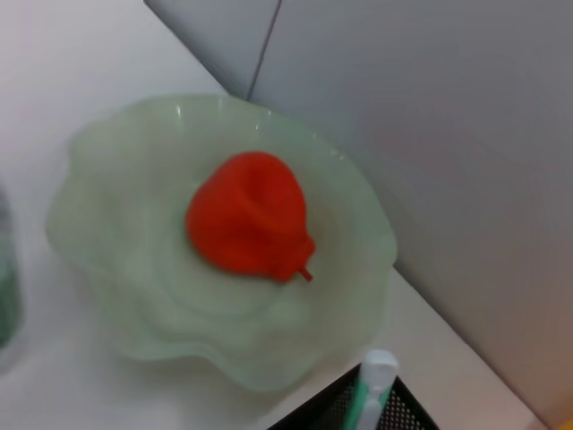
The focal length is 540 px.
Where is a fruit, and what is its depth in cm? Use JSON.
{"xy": [246, 223], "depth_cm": 34.2}
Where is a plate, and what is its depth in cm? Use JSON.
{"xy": [115, 296], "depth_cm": 34.1}
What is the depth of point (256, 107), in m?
0.407
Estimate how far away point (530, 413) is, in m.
0.402
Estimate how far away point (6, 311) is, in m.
0.263
